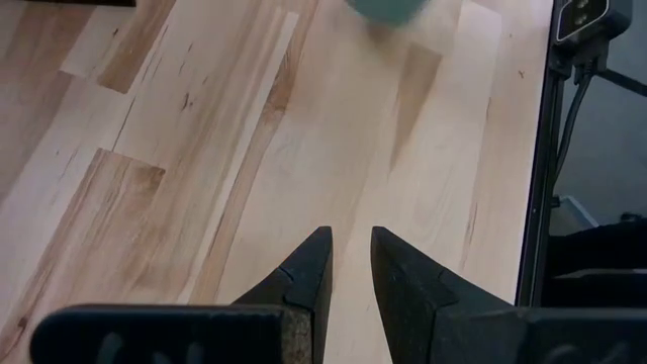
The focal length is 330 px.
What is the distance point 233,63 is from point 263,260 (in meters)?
0.14

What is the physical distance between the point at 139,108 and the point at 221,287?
133 mm

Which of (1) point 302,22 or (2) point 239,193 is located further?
(1) point 302,22

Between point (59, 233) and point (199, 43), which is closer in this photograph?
point (59, 233)

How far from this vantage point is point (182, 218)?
21.3 cm

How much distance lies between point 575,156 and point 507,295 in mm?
1537

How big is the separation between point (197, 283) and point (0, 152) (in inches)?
5.64

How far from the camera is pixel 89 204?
202 mm

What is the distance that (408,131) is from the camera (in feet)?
0.86

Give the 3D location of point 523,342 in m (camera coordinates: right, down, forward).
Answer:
(0.023, 0.018, 0.037)

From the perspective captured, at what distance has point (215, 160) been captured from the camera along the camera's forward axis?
0.23 m

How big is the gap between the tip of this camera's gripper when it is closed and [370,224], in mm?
132

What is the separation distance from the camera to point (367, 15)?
274mm

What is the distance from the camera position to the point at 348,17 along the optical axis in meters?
0.27

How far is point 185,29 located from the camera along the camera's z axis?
0.24 m

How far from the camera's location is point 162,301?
0.20 m

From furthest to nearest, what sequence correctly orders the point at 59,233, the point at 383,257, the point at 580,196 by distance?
the point at 580,196 > the point at 59,233 > the point at 383,257

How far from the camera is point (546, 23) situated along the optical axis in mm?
320

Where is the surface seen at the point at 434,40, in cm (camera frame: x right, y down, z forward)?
(9.5, -12.6, 28.6)

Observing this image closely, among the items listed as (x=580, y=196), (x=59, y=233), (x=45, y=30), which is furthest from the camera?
(x=580, y=196)

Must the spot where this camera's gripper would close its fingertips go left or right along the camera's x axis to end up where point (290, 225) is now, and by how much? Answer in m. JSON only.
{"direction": "left", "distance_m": 0.035}

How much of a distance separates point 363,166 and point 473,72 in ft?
0.46

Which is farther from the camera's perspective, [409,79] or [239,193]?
[409,79]

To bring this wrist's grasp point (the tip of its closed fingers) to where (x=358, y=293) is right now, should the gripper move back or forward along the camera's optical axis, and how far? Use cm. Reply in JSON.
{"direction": "forward", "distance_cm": 11.8}

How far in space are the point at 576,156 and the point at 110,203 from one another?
1754mm

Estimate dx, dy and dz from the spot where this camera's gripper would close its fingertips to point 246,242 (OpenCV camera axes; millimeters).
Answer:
(-63, 19, 109)

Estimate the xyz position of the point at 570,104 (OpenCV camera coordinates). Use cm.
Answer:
(22.7, -7.5, 30.1)
